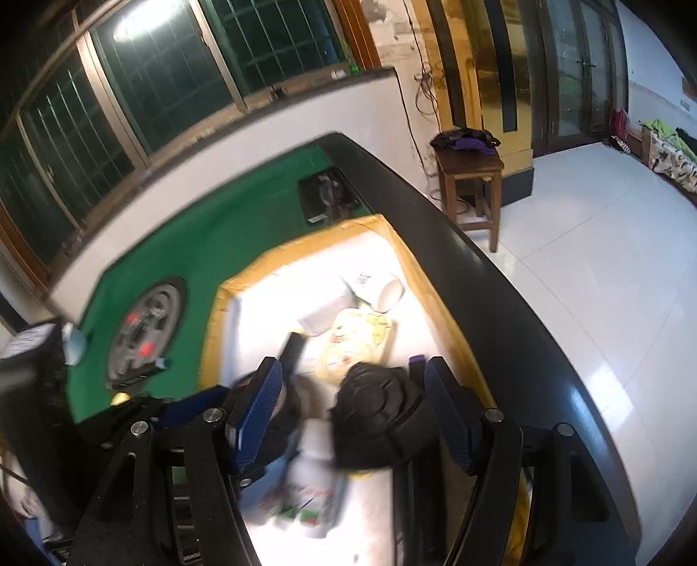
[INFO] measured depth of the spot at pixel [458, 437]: 70 mm
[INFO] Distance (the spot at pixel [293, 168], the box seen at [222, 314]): 404 mm
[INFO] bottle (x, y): [309, 492]
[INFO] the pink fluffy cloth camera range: No pink fluffy cloth visible
